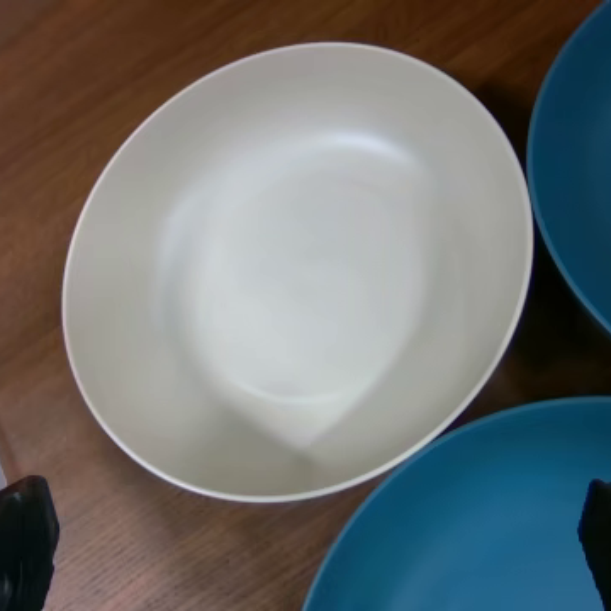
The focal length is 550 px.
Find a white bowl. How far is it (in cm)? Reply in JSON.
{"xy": [301, 248], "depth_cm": 27.7}
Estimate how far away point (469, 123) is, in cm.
23.0
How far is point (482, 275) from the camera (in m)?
0.226
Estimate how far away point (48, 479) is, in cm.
27.3
